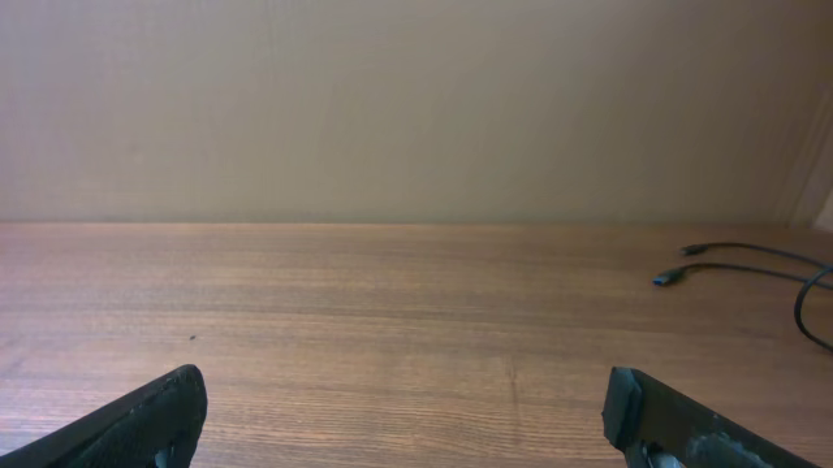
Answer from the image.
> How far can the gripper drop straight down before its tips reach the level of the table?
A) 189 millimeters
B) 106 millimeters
A)
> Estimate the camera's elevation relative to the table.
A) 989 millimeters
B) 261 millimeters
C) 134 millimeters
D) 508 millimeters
B)
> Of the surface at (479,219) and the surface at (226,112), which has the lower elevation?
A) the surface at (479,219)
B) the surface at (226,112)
A)
